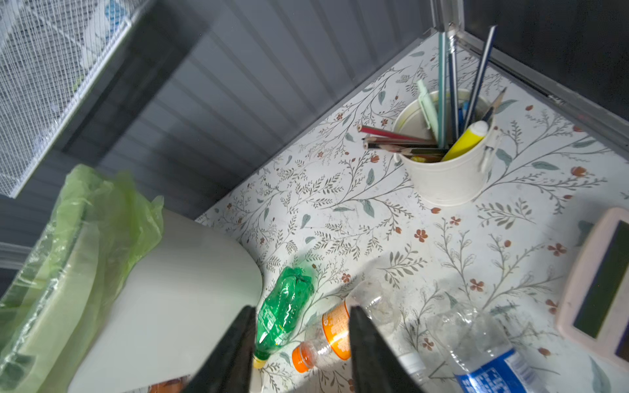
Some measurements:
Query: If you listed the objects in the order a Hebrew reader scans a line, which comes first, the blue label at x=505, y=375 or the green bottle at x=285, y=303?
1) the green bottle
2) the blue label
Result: 2
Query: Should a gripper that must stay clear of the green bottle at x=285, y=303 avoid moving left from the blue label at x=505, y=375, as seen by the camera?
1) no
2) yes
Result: 2
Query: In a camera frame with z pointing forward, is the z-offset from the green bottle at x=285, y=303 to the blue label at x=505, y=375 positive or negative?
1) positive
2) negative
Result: 2
